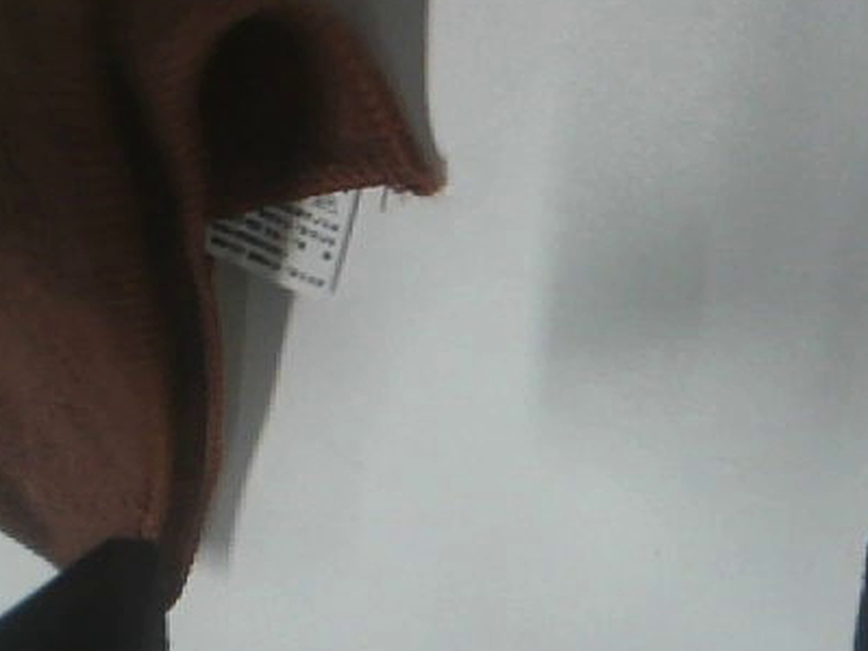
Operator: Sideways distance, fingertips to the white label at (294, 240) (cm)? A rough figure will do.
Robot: 3 cm left
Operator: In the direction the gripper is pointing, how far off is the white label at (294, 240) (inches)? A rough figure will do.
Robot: about 3 in
